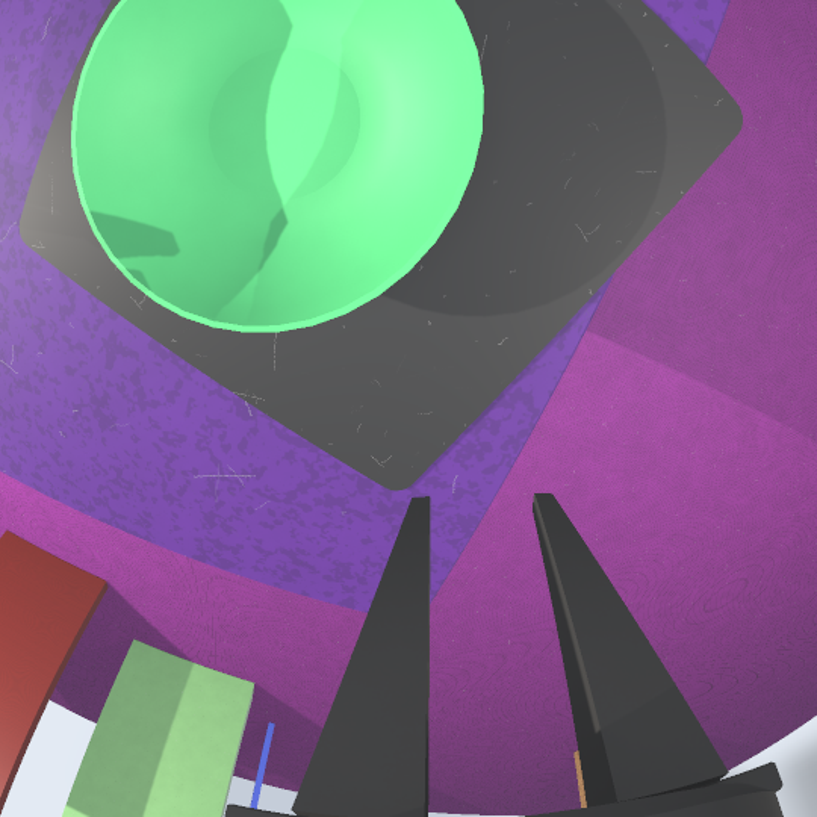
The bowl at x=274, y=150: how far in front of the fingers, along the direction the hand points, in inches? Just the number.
5.0
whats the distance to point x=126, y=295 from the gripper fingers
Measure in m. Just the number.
0.238
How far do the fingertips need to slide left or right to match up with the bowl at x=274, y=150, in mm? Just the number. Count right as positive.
-89
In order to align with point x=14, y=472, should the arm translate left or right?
left
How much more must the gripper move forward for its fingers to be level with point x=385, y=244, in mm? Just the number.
101
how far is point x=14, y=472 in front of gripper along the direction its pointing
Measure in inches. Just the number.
5.7
